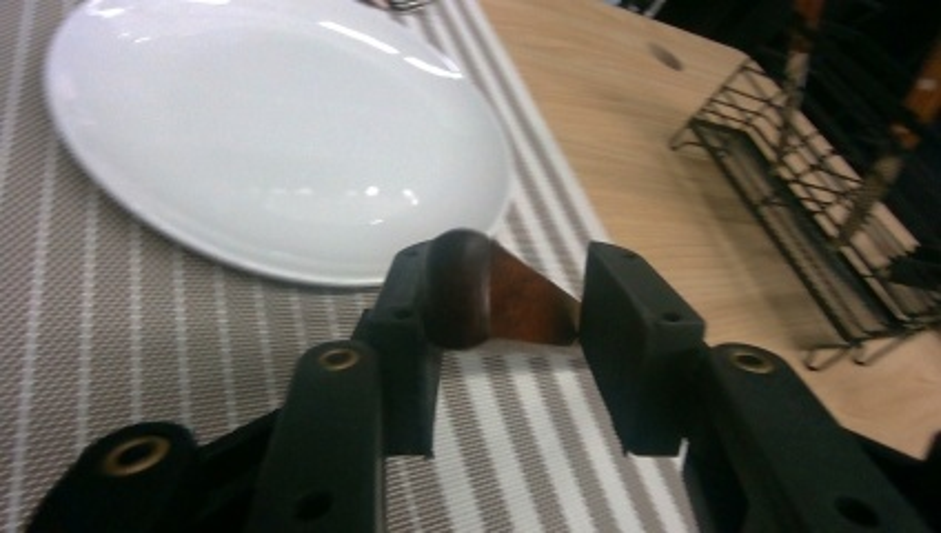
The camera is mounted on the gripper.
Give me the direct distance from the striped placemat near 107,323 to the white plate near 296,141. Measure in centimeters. 11.3
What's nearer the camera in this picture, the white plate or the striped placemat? striped placemat
